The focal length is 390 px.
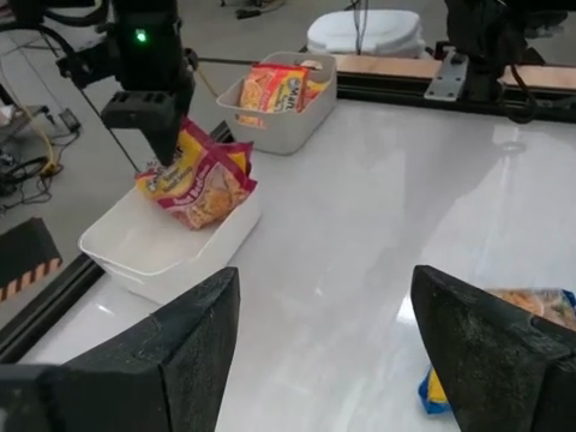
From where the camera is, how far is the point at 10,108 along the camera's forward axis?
2689mm

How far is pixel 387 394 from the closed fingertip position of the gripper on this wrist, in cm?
27.8

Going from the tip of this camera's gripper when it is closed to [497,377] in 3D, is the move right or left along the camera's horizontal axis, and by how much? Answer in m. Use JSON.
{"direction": "right", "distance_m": 0.026}

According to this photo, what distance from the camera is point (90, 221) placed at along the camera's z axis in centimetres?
196.5

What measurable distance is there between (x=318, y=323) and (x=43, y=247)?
6.278 feet

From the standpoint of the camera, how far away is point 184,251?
19.91 inches

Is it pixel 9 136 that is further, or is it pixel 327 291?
pixel 9 136

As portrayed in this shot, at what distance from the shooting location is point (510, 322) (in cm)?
7.0

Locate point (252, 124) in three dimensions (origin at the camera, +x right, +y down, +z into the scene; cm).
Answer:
(-5.4, -14.2, 60.2)

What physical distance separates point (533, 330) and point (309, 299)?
0.36m

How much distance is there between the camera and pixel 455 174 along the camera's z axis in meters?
0.52

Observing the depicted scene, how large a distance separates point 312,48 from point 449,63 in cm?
93.4

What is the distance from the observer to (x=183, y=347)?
0.210 feet

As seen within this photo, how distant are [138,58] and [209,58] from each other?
3.06 meters

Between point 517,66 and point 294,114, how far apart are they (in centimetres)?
40.4

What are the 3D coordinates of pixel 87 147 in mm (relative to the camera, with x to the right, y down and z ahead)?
(-1298, -446, 2523)

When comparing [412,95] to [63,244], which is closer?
[412,95]

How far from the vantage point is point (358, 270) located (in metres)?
0.44

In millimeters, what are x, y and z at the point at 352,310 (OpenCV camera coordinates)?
(67, 99, 405)

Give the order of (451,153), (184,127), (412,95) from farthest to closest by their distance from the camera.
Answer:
1. (412,95)
2. (451,153)
3. (184,127)

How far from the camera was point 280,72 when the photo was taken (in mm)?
626

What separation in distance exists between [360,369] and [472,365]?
0.999 ft

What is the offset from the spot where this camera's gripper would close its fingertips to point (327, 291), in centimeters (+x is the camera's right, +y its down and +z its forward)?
(3.1, 6.3, 31.9)

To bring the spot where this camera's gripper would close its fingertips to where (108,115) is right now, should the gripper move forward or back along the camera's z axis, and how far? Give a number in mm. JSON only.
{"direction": "forward", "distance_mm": 215}

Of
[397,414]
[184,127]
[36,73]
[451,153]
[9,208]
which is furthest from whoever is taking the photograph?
[36,73]

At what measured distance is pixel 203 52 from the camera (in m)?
3.24

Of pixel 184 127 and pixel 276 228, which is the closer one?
pixel 184 127
